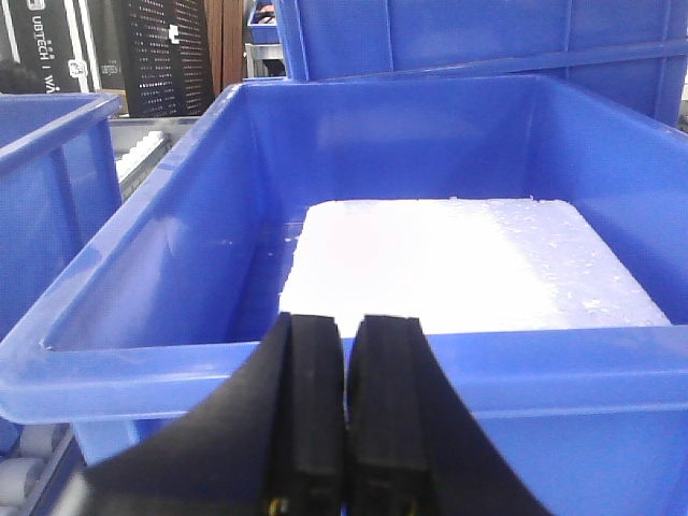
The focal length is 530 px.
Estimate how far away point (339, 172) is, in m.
0.612
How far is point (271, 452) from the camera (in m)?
0.072
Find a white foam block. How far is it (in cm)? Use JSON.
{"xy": [464, 266], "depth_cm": 38.4}
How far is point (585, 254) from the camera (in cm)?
39.2
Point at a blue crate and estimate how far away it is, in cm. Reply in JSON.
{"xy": [166, 301], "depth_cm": 28.0}
